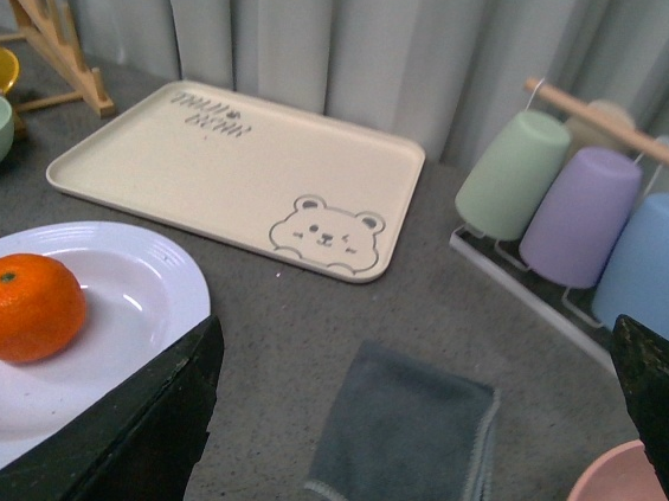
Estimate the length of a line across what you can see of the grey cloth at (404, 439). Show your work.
Physical span ≈ 12.3 cm
Edge pixels: (328, 414), (491, 468)
Apparent span = √((491 − 328)² + (468 − 414)²) = 172 px
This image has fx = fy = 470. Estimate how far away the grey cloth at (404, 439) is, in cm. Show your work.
Distance from the camera = focal length × physical span ÷ apparent span = 470 × 12.3 ÷ 172 = 33.6 cm
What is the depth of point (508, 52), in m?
0.56
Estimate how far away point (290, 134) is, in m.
0.64
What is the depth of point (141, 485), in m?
0.07
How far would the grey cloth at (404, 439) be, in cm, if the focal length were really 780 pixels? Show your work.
Distance from the camera = focal length × physical span ÷ apparent span = 780 × 12.3 ÷ 172 = 55.8 cm
